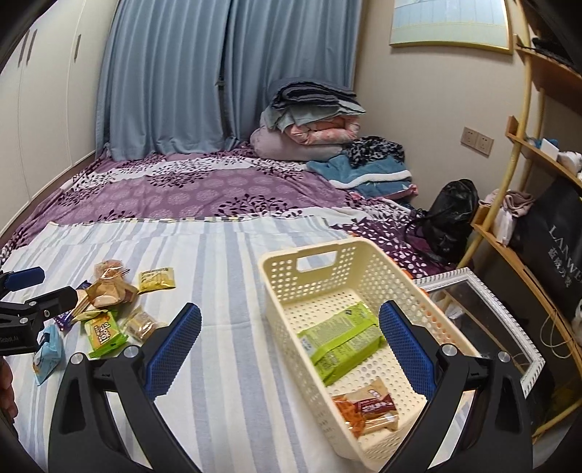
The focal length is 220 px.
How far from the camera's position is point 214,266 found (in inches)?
16.76

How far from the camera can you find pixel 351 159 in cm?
115.8

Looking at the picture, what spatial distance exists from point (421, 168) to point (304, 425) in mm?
1245

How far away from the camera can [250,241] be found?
0.53 m

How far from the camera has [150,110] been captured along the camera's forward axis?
3.551ft

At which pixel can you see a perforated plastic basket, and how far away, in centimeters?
(291,309), 35.1 centimeters

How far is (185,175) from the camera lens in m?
1.01

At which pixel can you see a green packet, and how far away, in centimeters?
[340, 337], 27.0 centimeters

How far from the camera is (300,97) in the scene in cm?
105.3

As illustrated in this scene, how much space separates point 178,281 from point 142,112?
4.421 feet

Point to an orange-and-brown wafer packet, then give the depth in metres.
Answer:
[366,409], 0.183 metres

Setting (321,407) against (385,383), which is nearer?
(321,407)

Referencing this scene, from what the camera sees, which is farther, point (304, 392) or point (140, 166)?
point (140, 166)

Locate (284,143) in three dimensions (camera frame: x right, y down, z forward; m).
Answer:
(-0.032, -0.577, 1.258)

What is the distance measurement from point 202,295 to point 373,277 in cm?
29.0

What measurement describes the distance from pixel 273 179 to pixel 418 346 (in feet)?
3.53

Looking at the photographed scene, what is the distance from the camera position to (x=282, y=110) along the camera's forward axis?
114.1 cm

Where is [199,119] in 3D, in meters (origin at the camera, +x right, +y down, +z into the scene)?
(-0.593, -0.792, 1.232)

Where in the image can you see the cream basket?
(317, 260)

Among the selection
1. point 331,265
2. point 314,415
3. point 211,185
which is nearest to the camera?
point 314,415

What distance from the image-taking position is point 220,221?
70.8 cm
